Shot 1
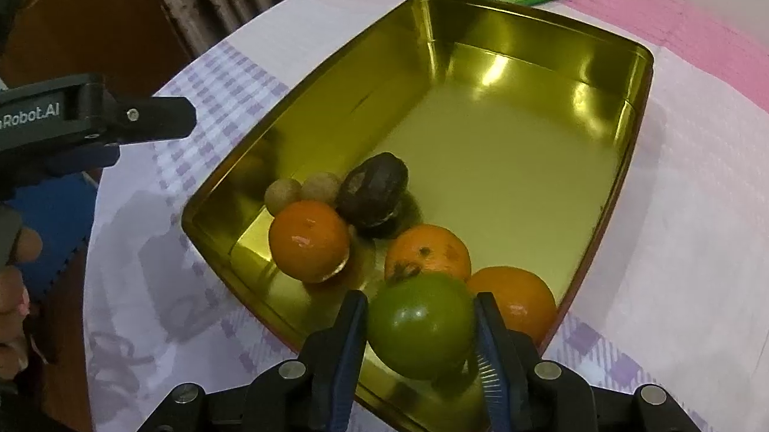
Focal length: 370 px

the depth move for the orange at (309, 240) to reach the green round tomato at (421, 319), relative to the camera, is closer
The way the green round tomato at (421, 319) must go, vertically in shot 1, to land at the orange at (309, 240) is up.
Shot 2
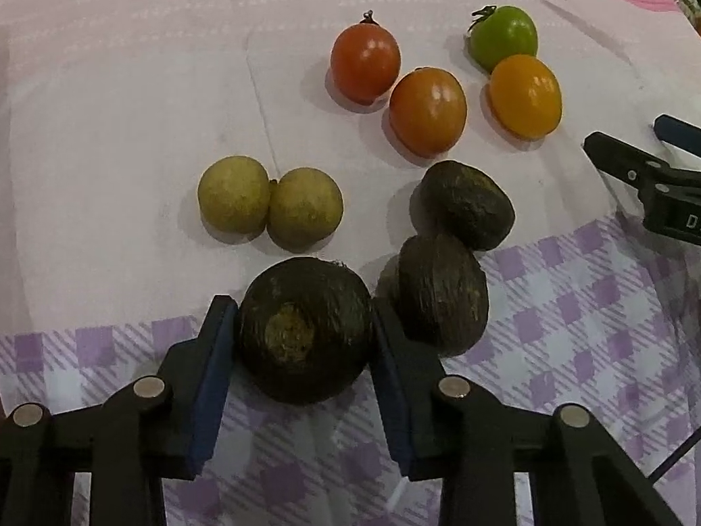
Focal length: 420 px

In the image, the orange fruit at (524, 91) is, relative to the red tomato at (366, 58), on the right.
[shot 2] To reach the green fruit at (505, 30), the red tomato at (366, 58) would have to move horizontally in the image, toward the right.
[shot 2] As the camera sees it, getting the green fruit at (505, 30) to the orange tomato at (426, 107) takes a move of 0.054 m to the left, 0.049 m down and 0.029 m back.
